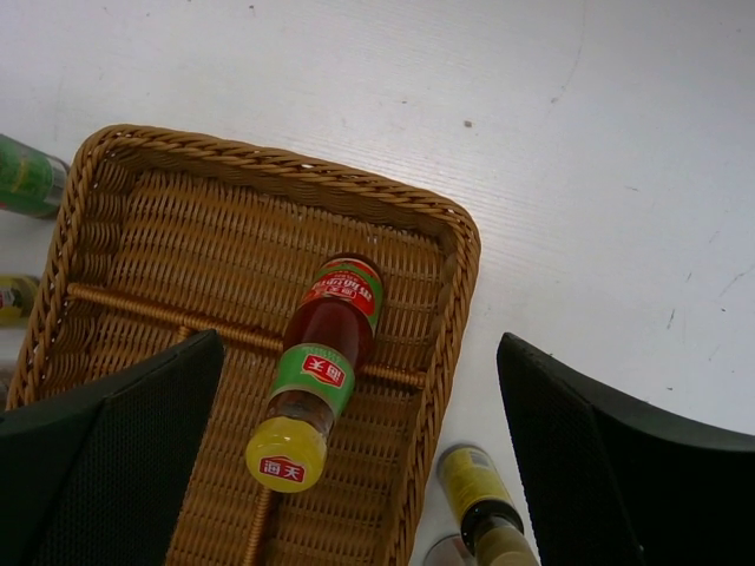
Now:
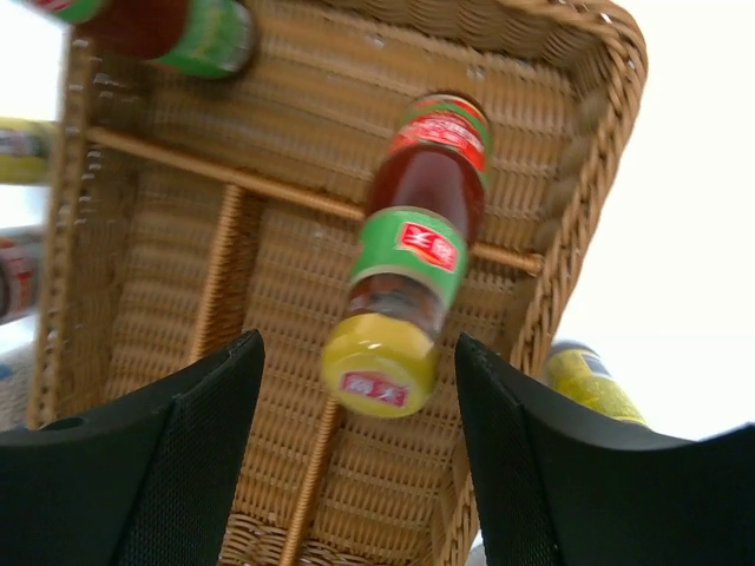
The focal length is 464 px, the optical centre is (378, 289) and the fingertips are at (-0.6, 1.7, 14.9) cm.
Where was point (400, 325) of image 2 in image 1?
[300, 424]
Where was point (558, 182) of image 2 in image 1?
[437, 316]
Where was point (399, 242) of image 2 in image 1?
[303, 368]
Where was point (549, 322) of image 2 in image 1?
[433, 425]
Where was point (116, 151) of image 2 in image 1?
[86, 301]
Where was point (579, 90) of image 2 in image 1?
[445, 250]
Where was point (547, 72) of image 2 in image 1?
[422, 239]
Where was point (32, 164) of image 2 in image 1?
[10, 312]
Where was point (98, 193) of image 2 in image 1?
[66, 335]
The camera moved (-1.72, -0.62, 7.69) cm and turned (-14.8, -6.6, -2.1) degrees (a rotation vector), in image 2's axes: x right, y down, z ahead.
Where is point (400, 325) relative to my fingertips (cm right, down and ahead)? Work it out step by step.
In image 1: (300, 424)
Lens distortion: small
Without the rotation = (300, 424) rotated by (14.8, 6.6, 2.1) degrees = (354, 298)
Parallax in x = 354 - 400 = -46 px
Pixels from centre = 354 - 378 = -24 px
Depth = (focal length * move right - pixels from centre * move ahead) / parallax = (464 * (-1.72) - (-24) * 7.69) / (-46) = (-798.08 - (-184.56)) / (-46) = -613.52 / (-46) = 13.3 cm
Right of the camera = (x - centre x) * depth / focal length = (400 - 378) * 13.3 / 464 = 0.6 cm
Down from the camera = (y - centre y) * depth / focal length = (325 - 289) * 13.3 / 464 = 1.0 cm
Offset = (right, down, depth) - fingertips = (0.6, 1.0, 13.3) - (-0.6, 1.7, 14.9) = (1.2, -0.7, -1.6) cm
If I closed now, would that point be between the fingertips? maybe
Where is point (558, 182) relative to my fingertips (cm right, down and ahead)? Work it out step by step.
In image 1: (437, 316)
Lens distortion: small
Without the rotation = (437, 316) rotated by (14.8, 6.6, 2.1) degrees = (495, 197)
Parallax in x = 495 - 558 = -63 px
Pixels from centre = 495 - 378 = 117 px
Depth = (focal length * move right - pixels from centre * move ahead) / parallax = (464 * (-1.72) - 117 * 7.69) / (-63) = (-798.08 - 899.73) / (-63) = -1697.81 / (-63) = 26.9 cm
Right of the camera = (x - centre x) * depth / focal length = (558 - 378) * 26.9 / 464 = 10.4 cm
Down from the camera = (y - centre y) * depth / focal length = (182 - 289) * 26.9 / 464 = -6.2 cm
Offset = (right, down, depth) - fingertips = (10.4, -6.2, 26.9) - (-0.6, 1.7, 14.9) = (11.0, -7.9, 12.0) cm
If I closed now, would that point be between the fingertips? no
